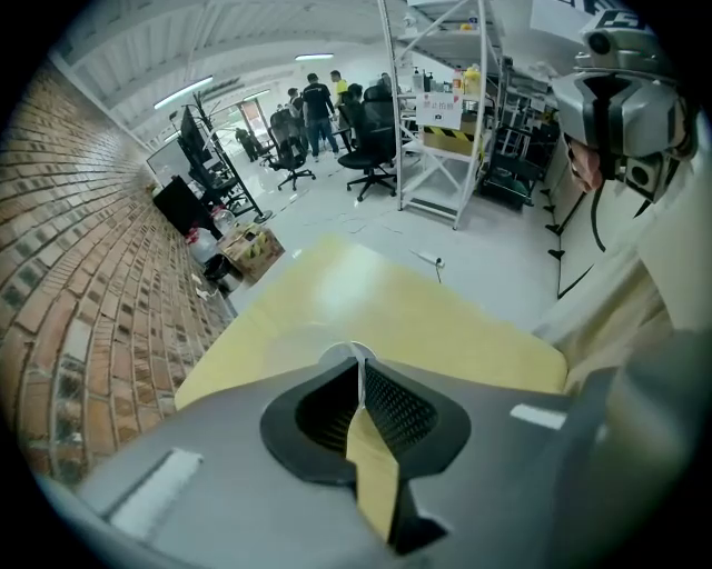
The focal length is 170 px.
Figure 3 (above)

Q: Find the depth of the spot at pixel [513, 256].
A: 1.08 metres
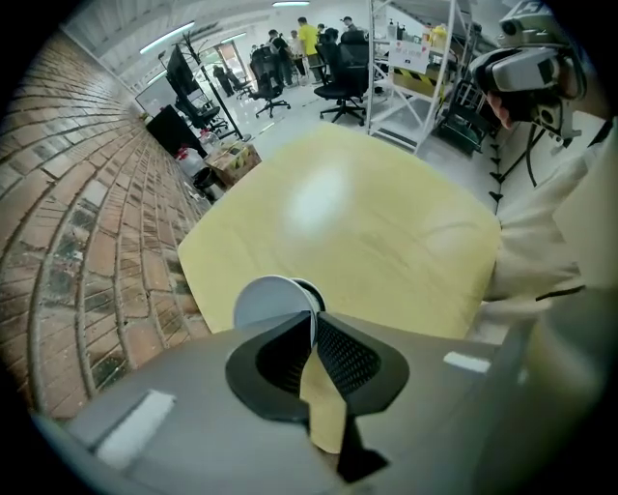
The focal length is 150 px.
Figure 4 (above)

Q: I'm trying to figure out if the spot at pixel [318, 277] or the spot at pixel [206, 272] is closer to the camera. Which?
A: the spot at pixel [318, 277]
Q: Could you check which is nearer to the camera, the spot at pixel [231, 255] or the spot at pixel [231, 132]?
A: the spot at pixel [231, 255]
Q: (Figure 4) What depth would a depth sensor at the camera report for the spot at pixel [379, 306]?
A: 0.20 metres
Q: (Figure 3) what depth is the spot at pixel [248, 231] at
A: 1.35 metres
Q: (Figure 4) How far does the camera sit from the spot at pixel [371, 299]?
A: 0.21 metres
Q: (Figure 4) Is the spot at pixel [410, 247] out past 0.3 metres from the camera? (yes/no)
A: no
